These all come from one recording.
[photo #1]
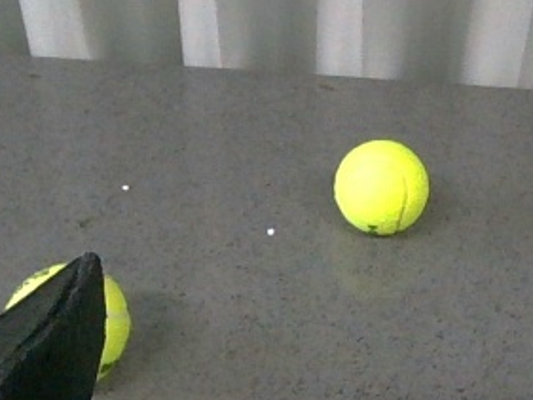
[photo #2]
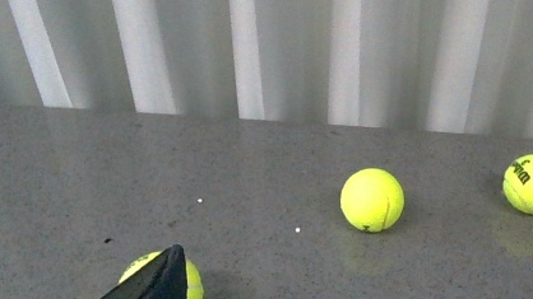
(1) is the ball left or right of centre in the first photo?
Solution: right
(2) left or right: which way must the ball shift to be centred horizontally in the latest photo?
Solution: left
